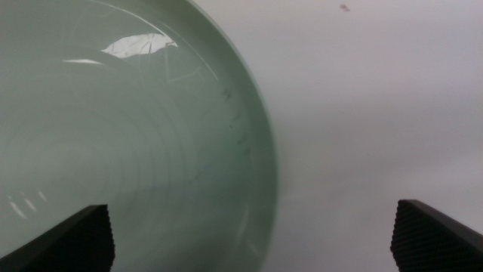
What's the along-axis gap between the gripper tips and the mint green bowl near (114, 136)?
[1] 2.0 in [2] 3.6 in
1
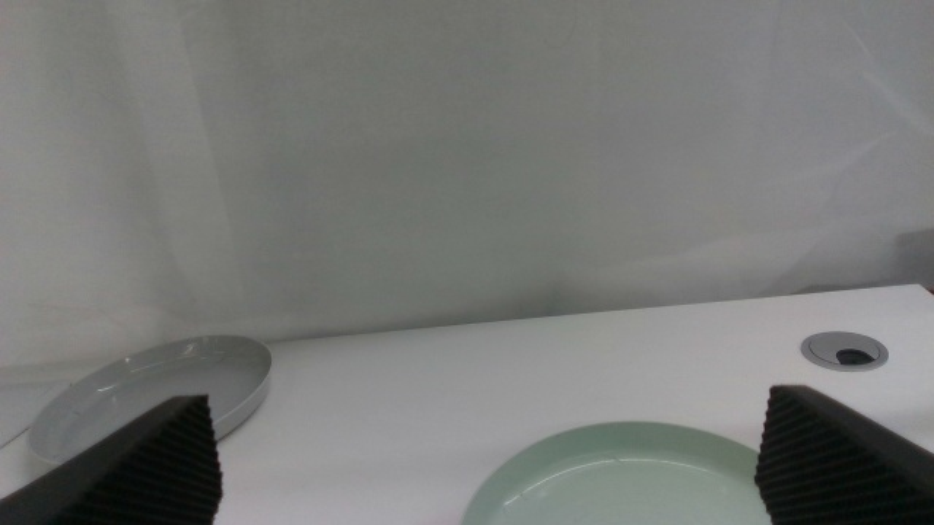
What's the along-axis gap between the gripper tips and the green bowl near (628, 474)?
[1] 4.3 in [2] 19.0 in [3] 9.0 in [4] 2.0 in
3
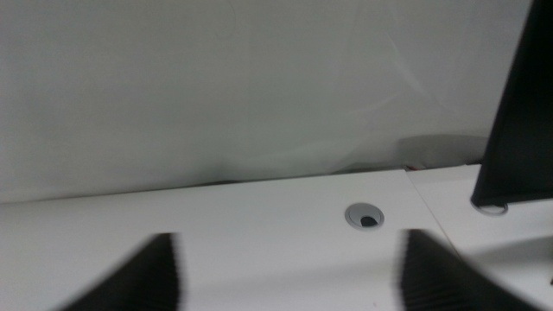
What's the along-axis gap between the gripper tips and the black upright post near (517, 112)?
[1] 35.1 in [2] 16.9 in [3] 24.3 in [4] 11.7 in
4
